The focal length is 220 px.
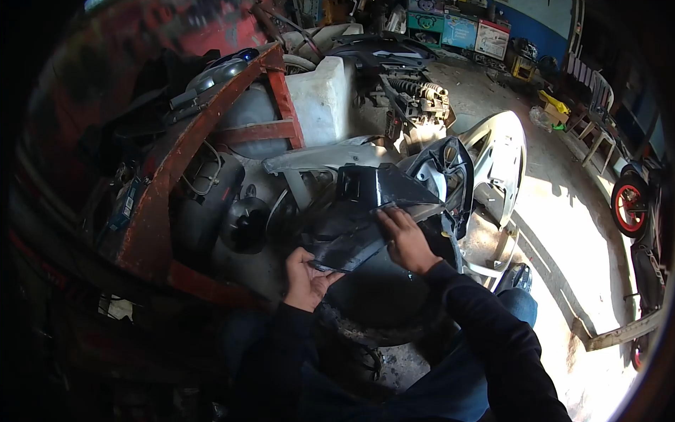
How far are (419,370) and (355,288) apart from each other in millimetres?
416

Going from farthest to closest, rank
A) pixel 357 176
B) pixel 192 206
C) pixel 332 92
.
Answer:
pixel 332 92 > pixel 192 206 > pixel 357 176

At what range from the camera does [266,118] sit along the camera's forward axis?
93.5 cm

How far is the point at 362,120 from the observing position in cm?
126.4

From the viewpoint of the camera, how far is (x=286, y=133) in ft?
3.02

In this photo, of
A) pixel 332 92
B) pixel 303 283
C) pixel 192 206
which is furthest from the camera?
pixel 332 92

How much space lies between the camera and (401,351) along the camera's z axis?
650 mm

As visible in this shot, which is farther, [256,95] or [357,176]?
[256,95]

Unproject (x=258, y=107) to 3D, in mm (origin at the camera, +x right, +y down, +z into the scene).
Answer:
(-368, -484, 885)

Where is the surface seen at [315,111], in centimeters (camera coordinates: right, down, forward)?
(-9.6, -43.5, 87.9)

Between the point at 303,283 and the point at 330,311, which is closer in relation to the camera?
the point at 303,283

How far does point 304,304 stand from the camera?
0.32 metres

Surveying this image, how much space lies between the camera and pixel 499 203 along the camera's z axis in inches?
34.97

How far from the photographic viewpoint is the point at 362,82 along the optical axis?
1.35 meters

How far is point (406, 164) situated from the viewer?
798 mm

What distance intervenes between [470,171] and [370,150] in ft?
1.38

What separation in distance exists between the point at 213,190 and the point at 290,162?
337mm

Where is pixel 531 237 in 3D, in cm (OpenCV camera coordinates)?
(99.9, 12.4, 78.5)

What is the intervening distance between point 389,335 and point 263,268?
22.34 inches

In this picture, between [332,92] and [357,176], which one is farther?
[332,92]

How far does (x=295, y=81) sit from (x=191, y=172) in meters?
0.56

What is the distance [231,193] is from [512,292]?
100.8 cm

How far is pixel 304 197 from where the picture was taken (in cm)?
75.5
